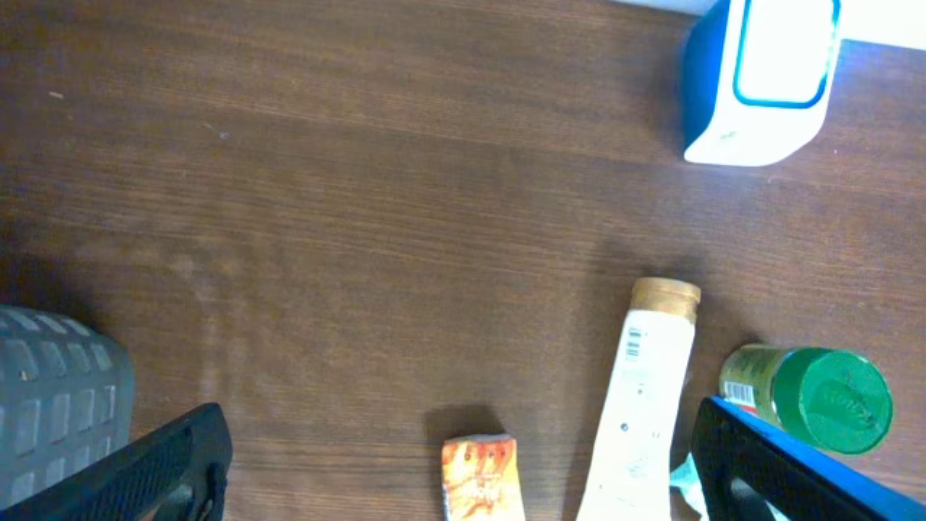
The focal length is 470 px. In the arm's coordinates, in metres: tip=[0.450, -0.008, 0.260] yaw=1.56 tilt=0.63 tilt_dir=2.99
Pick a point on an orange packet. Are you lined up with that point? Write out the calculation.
Orange packet: pixel (478, 456)
Going straight down, the gripper lands at: (427, 362)
Offset right in the image ≈ 0.036 m
Offset up in the image ≈ -0.064 m
Image right, in the arm's axes = (cos(yaw), sin(yaw)) = (cos(1.56), sin(1.56)) = (0.011, 1.000)
Image up, in the arm's axes = (-sin(yaw), cos(yaw)) = (-1.000, 0.011)
Move = offset right × image right + offset up × image up = 0.036 × (0.011, 1.000) + (-0.064) × (-1.000, 0.011) = (0.064, 0.035) m
New position = tip + move = (0.450, -0.008) + (0.064, 0.035) = (0.514, 0.027) m
Distance to move = √(0.064² + 0.035²) = 0.073 m
Lined up (within 0.02 m)? 0.073 ≥ 0.02, so no
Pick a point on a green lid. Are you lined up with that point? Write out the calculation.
Green lid: pixel (834, 404)
Going straight down, the gripper lands at: (427, 362)
Offset right in the image ≈ 0.260 m
Offset up in the image ≈ -0.023 m
Image right, in the arm's axes = (cos(yaw), sin(yaw)) = (cos(1.56), sin(1.56)) = (0.011, 1.000)
Image up, in the arm's axes = (-sin(yaw), cos(yaw)) = (-1.000, 0.011)
Move = offset right × image right + offset up × image up = 0.260 × (0.011, 1.000) + (-0.023) × (-1.000, 0.011) = (0.026, 0.260) m
New position = tip + move = (0.450, -0.008) + (0.026, 0.260) = (0.476, 0.252) m
Distance to move = √(0.026² + 0.260²) = 0.261 m
Lined up (within 0.02 m)? 0.261 ≥ 0.02, so no
